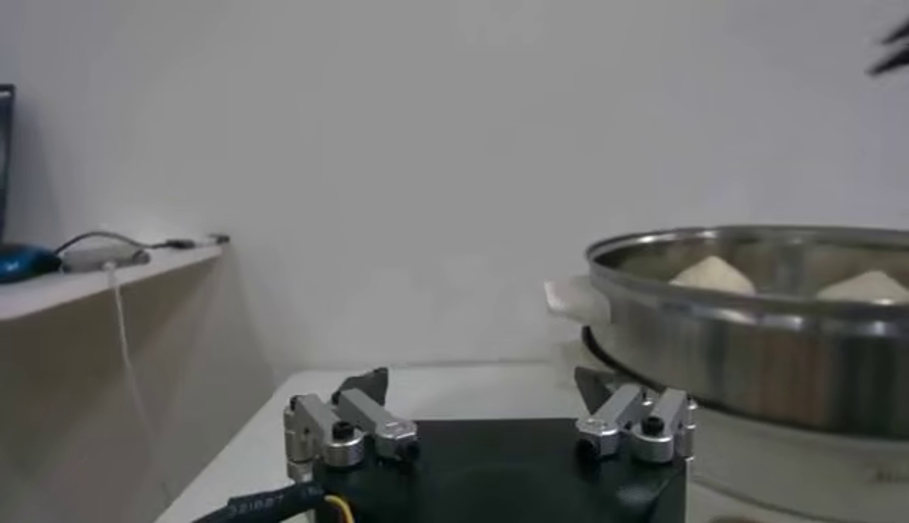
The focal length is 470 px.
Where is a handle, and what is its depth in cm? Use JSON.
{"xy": [575, 302], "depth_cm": 35.9}
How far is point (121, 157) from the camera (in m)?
0.71
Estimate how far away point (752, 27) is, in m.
0.61
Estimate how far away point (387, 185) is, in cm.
69.0
